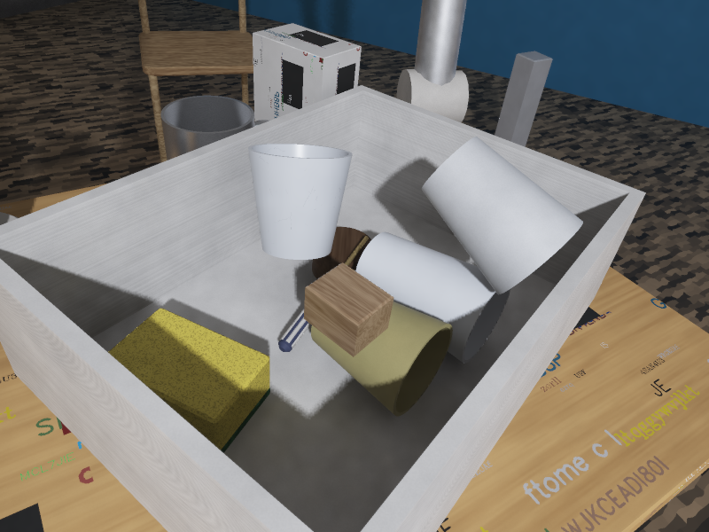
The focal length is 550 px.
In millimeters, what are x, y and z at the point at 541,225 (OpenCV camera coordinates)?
(120, -26, 350)

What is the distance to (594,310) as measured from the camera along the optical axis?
0.52 metres

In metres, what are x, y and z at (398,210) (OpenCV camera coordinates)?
(0.049, -0.062, 0.616)

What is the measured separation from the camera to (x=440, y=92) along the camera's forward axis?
0.62 meters

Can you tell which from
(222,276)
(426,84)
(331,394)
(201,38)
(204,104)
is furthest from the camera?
(201,38)

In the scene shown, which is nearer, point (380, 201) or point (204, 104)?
point (204, 104)

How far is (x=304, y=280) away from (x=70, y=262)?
7.77 inches

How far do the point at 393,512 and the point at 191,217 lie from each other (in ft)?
1.03

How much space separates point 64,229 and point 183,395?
0.14 m

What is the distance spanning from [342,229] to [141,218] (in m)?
0.19

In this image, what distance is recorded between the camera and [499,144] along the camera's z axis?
506 millimetres

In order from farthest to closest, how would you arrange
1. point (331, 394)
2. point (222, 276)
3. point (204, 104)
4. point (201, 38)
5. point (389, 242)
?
1. point (201, 38)
2. point (204, 104)
3. point (222, 276)
4. point (389, 242)
5. point (331, 394)

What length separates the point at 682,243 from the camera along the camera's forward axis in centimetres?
217.0

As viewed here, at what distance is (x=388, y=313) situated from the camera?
35.8cm

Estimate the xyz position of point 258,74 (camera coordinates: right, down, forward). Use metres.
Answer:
(-0.106, -0.210, 0.602)

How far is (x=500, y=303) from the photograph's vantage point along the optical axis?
459mm

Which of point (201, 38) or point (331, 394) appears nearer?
point (331, 394)

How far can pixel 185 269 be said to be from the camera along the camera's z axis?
48.1 centimetres

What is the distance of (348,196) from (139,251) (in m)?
0.27

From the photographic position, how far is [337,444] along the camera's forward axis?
377 millimetres

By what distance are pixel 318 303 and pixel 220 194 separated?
7.01 inches

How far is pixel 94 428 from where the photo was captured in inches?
12.65

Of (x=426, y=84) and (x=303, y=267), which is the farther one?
(x=426, y=84)
